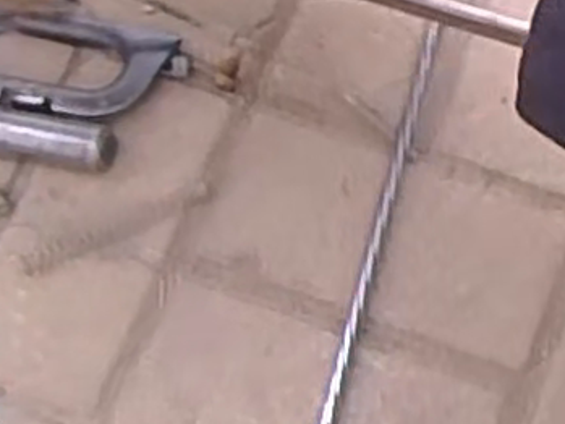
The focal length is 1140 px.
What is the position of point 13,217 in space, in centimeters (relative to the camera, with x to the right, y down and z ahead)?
(-14.9, 0.4, 65.3)

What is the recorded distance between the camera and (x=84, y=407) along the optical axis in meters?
0.61

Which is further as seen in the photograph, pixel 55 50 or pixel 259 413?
pixel 55 50

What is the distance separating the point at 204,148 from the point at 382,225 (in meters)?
0.11

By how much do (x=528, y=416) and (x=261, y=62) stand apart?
0.818 feet

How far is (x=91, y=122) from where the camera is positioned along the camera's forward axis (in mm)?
642

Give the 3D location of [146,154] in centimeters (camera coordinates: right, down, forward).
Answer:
(-7.6, -3.2, 65.3)

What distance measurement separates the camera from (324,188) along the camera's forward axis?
24.96 inches

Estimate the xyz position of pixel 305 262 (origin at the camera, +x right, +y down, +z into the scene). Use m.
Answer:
(0.012, 0.028, 0.622)

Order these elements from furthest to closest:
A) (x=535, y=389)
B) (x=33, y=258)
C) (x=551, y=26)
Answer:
1. (x=33, y=258)
2. (x=535, y=389)
3. (x=551, y=26)

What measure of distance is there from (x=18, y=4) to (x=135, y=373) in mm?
231

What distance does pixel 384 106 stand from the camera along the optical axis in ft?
2.11

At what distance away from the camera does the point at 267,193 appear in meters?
0.64

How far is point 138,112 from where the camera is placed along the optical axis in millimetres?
661

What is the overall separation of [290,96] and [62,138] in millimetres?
127

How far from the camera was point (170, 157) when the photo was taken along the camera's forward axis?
64.9 centimetres

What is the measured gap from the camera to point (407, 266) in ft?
2.01

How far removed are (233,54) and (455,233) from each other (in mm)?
164

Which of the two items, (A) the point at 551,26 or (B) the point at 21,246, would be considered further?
(B) the point at 21,246

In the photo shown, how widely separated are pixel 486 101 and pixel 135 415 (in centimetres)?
25.9

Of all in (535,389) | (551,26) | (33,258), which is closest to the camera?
(551,26)

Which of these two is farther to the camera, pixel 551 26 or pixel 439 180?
pixel 439 180

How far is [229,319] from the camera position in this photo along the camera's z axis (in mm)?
617
